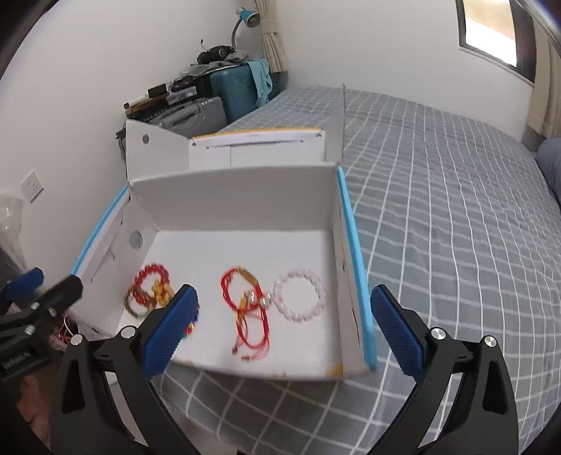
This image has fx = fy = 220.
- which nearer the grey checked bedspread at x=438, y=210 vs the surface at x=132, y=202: the surface at x=132, y=202
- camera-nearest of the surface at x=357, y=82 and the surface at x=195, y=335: the surface at x=195, y=335
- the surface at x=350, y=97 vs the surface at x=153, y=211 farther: the surface at x=350, y=97
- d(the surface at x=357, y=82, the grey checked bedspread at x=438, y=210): 922 mm
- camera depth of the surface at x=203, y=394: 181 mm
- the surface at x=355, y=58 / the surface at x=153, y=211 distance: 1145 mm
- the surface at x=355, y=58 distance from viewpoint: 816 mm
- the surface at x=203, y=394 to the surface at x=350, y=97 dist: 1153 mm
